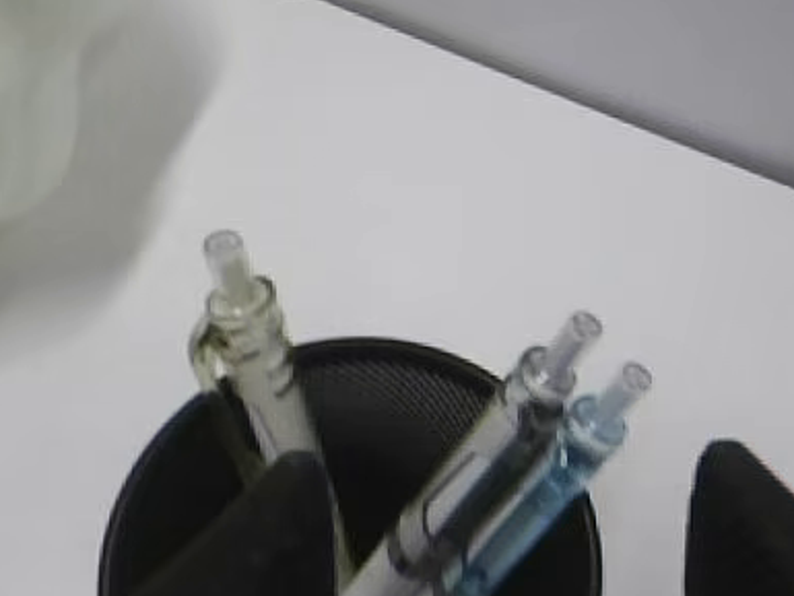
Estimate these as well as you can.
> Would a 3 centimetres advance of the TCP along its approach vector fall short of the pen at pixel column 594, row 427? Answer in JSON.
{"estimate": true}
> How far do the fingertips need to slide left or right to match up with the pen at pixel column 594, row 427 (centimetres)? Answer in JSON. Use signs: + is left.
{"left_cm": -1.4}
